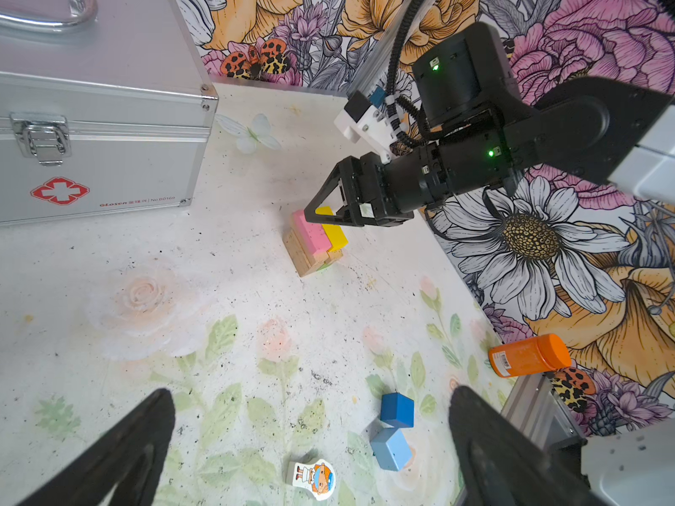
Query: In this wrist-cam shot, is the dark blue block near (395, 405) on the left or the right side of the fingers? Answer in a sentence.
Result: In the photo, the dark blue block near (395, 405) is found to the right of the gripper.
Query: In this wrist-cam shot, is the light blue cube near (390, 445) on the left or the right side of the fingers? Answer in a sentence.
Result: In the photo, the light blue cube near (390, 445) is found to the right of the gripper.
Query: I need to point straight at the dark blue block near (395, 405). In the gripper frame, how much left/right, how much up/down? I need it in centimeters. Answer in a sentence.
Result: To line the gripper up with the dark blue block near (395, 405) in its own frame, it should move 10.7 cm right and 24.6 cm down.
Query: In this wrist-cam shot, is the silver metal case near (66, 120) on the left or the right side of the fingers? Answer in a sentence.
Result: In the photo, the silver metal case near (66, 120) is found to the left of the gripper.
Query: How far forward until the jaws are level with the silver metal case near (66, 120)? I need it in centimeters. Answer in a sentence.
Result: The forward offset of the silver metal case near (66, 120) from the gripper's fingertips along the gripper's pointing direction is 16.8 cm.
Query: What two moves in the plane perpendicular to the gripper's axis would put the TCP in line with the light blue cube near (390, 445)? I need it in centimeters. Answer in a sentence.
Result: Aligning the claw with the light blue cube near (390, 445) in the gripper's own frame takes 9.0 cm right and 25.6 cm down.
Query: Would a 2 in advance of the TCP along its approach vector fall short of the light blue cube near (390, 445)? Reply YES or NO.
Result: YES
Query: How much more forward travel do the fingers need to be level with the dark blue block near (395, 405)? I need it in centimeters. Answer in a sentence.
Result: In the pointing direction, the distance still to close between the jaws and the dark blue block near (395, 405) is 17.5 cm.
